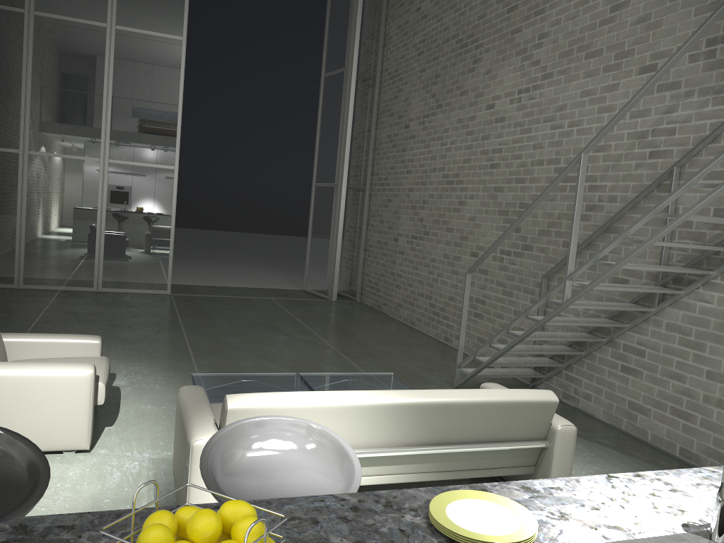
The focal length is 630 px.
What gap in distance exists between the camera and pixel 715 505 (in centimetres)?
130

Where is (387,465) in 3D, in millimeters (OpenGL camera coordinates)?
(133, -1001, -3235)

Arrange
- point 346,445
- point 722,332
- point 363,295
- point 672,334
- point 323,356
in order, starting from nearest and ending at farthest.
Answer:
point 346,445 → point 722,332 → point 672,334 → point 323,356 → point 363,295

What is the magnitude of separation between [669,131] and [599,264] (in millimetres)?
1419

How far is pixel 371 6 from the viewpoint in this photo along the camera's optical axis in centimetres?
1102

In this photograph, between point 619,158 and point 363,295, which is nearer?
point 619,158

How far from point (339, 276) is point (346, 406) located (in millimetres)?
8791

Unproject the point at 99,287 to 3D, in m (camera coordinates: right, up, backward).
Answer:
(-4.05, -0.25, -9.67)

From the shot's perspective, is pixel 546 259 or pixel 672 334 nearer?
pixel 672 334

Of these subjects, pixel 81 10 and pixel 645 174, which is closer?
pixel 645 174

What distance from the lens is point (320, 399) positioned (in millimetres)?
2966

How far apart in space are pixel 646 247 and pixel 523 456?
4.90ft

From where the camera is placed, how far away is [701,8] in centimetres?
464

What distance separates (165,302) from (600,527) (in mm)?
8613

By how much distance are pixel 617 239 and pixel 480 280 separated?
336 cm

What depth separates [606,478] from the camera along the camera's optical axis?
1.59m

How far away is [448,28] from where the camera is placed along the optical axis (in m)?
8.50

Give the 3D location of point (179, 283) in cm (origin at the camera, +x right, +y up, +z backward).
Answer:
(-331, -22, -1135)

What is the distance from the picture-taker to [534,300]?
20.9 ft

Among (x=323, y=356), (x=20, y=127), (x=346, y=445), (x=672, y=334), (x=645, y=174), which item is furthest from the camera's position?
(x=20, y=127)

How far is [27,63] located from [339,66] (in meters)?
4.84

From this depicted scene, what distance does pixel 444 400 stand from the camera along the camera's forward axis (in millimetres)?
3175

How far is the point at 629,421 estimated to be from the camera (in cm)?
509
